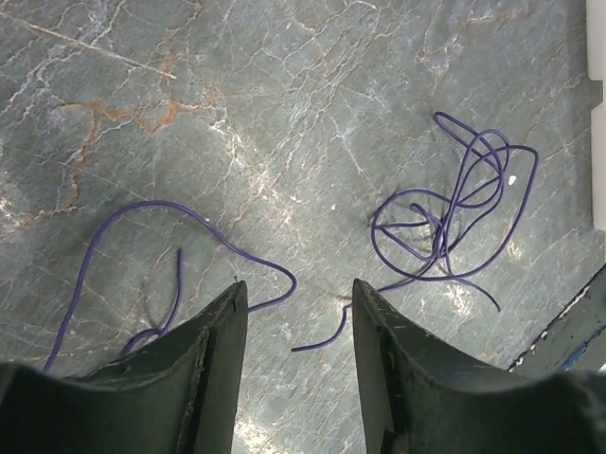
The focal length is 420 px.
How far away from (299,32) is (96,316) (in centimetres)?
14.3

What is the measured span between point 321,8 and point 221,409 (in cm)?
15.9

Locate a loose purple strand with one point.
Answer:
(179, 273)

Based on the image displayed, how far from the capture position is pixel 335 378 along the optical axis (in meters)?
0.237

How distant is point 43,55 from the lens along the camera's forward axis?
13.5 cm

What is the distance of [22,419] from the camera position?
3.6 centimetres

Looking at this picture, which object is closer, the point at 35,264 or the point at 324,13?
the point at 35,264

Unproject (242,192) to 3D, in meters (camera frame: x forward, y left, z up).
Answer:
(0.181, 0.026, 0.015)

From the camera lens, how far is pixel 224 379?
0.106 meters

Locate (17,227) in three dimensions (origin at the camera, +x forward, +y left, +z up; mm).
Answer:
(144, 100, 0)

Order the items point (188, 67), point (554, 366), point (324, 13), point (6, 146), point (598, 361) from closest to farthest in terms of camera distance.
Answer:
point (6, 146) < point (188, 67) < point (324, 13) < point (554, 366) < point (598, 361)

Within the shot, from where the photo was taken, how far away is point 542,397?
0.038m

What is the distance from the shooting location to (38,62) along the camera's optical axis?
13.5 centimetres

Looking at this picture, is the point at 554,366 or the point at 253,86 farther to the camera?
the point at 554,366

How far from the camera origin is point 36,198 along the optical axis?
0.145 m

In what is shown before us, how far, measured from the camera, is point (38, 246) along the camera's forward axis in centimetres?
14.9

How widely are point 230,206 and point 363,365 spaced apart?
91 mm

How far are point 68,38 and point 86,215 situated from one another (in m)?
0.060
